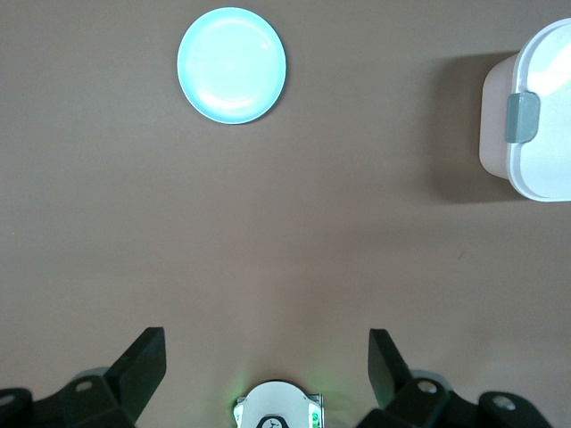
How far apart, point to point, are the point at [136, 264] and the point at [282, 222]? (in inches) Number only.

12.0

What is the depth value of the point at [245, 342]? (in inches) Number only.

28.5

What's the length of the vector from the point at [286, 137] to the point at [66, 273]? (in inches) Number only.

20.5

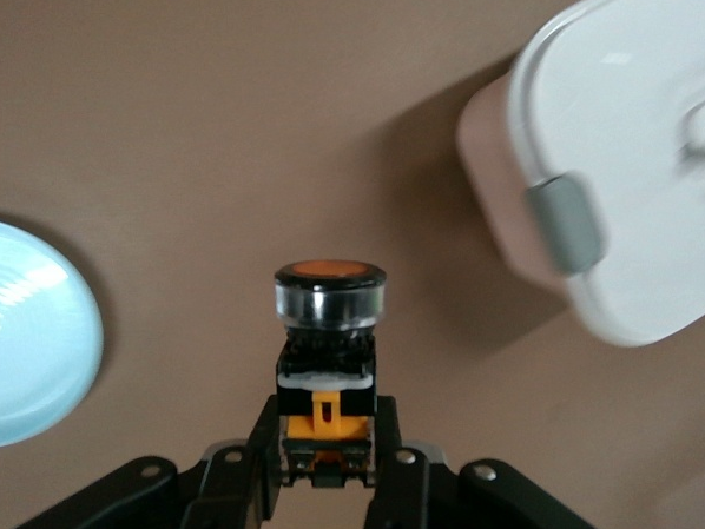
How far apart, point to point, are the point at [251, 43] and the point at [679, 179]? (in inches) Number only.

13.3

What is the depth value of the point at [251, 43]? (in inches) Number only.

14.9

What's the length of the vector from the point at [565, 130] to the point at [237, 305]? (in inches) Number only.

11.5

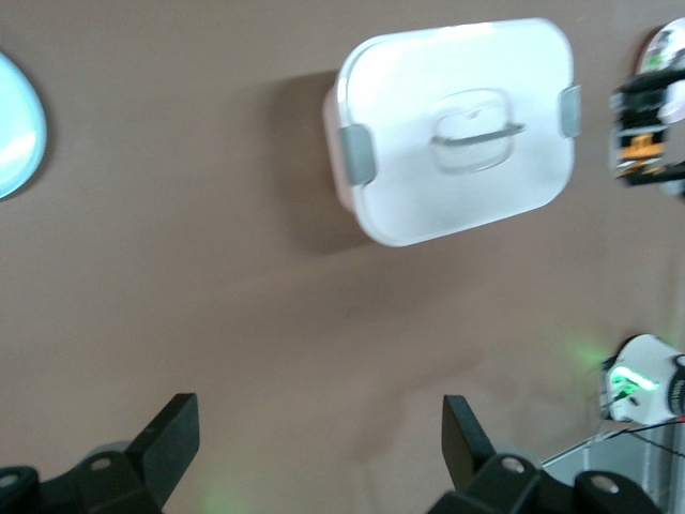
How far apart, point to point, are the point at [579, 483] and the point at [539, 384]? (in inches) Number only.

34.9

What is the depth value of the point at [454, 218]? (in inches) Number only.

20.9

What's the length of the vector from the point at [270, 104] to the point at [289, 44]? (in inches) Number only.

3.3

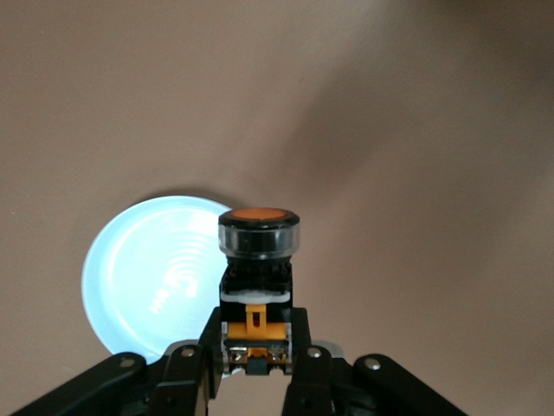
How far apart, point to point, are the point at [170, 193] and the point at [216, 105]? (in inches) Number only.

3.6

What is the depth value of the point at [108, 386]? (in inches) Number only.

3.9

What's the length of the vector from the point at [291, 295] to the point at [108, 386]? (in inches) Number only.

2.6

